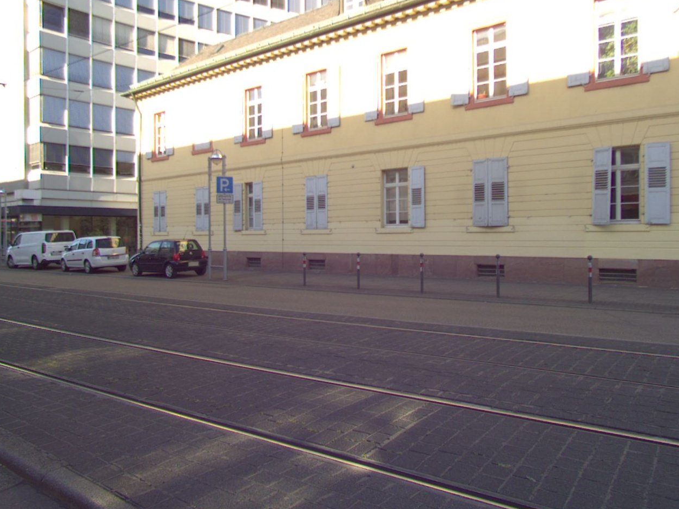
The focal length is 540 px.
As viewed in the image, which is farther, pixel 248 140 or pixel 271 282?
pixel 248 140

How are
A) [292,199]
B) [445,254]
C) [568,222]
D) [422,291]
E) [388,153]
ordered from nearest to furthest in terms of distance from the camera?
[422,291], [568,222], [445,254], [388,153], [292,199]

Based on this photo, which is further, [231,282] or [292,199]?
[292,199]

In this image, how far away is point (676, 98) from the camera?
13.6m

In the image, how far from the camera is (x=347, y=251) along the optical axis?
65.8 feet

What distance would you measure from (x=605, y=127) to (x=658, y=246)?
131 inches

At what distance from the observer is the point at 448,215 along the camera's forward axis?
57.4ft

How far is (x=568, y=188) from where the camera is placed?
15.3 meters

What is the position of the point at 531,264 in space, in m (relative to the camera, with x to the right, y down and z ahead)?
(5.58, 0.27, 15.98)

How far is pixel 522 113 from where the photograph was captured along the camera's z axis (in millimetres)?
15929

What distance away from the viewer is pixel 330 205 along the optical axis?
20445mm

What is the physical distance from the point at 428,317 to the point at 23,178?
120 ft

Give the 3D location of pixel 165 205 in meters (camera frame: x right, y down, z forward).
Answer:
(-8.80, -2.42, 26.99)

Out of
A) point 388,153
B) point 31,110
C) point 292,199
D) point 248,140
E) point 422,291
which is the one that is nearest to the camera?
point 422,291

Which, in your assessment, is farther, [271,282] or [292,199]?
[292,199]

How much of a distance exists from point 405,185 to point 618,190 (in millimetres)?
6611

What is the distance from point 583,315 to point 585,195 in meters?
5.83

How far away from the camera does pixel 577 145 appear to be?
49.5 feet

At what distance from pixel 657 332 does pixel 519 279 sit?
26.4 ft

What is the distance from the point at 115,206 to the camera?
4062 centimetres

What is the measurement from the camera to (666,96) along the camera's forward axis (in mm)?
13752

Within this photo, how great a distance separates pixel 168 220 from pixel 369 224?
1221cm

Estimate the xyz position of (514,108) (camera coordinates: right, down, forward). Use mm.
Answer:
(5201, -4221, 16064)
